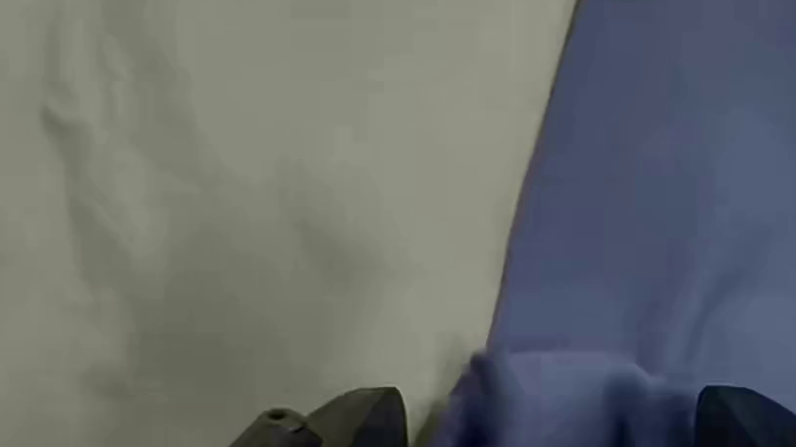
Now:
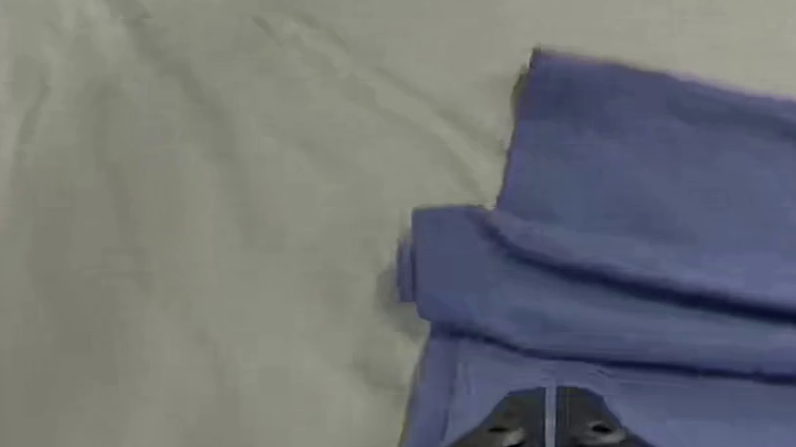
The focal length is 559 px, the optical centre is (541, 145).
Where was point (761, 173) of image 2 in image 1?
out of view
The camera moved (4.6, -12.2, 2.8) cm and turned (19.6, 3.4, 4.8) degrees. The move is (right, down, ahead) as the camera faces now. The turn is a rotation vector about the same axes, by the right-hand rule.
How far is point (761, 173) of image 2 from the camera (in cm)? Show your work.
In image 1: out of view, so can't triangulate
Depth by eye: about 29.0 cm
